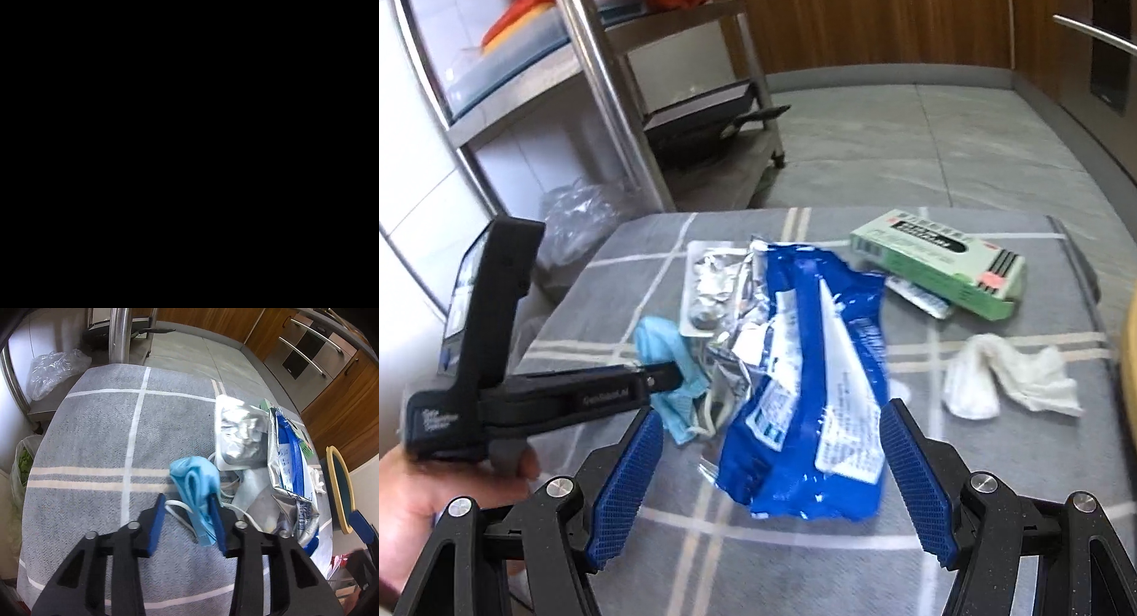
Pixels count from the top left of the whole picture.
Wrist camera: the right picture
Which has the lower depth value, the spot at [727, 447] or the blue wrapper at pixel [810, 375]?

The spot at [727, 447].

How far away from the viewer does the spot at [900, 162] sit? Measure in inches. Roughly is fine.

33 inches.

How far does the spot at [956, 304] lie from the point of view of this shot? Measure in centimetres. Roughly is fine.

25 centimetres.

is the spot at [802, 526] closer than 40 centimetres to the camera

Yes.

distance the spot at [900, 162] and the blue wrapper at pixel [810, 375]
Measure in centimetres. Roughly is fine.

83 centimetres.

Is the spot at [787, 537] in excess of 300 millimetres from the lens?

No.

